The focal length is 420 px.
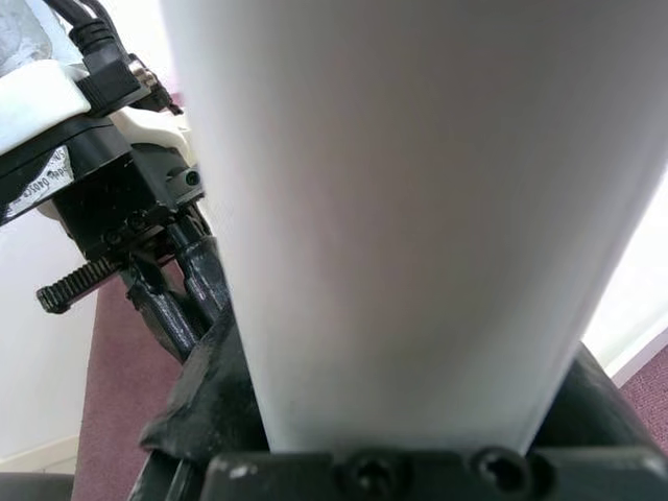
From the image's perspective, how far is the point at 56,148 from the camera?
0.311 feet

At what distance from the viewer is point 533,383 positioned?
67 mm

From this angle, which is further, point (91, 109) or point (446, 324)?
point (91, 109)

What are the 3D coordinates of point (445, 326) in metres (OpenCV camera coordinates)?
(0.015, 0.011, 0.058)

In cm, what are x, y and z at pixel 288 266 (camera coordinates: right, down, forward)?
(-0.6, 0.3, 5.7)

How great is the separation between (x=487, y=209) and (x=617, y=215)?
0.018 meters

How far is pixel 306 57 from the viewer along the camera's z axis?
4.4cm

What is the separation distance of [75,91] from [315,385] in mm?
88

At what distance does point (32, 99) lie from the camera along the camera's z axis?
0.301 feet

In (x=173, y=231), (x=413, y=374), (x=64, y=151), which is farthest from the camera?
(x=173, y=231)

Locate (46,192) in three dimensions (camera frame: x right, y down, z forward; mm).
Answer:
(-65, -12, 94)

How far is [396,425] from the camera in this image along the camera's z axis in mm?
68

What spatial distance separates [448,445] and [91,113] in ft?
0.350

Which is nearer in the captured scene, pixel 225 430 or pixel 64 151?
pixel 225 430

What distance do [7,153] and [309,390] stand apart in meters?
0.080

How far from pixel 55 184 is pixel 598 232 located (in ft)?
0.349

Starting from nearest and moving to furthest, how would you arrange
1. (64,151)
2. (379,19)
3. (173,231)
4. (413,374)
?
(379,19)
(413,374)
(64,151)
(173,231)

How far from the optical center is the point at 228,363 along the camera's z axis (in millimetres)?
69

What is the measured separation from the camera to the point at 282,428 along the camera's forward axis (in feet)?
0.228

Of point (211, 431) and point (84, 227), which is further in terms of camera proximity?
point (84, 227)

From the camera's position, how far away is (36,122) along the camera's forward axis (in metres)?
0.092

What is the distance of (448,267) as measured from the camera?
0.054 meters

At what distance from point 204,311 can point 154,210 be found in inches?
1.35
